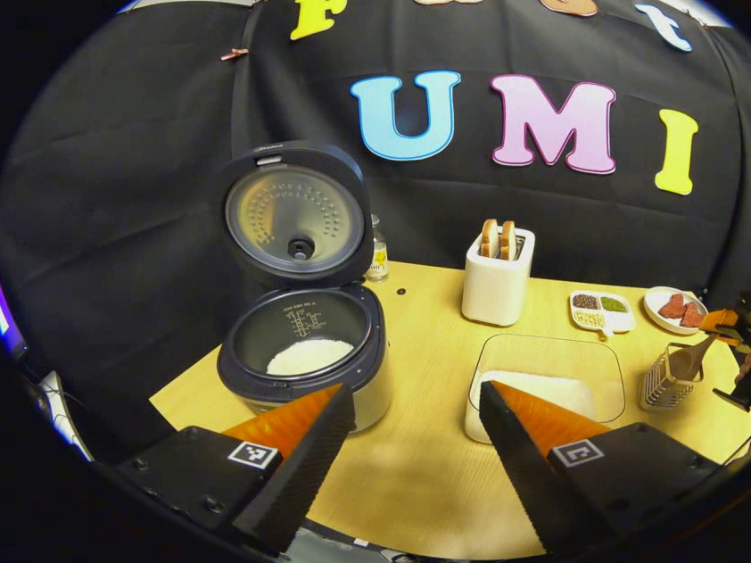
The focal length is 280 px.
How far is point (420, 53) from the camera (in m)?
0.627
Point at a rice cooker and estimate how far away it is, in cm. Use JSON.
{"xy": [304, 350], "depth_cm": 43.6}
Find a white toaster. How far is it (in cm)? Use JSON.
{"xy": [498, 278], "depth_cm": 51.1}
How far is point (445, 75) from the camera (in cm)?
64.2
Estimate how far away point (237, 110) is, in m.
0.793
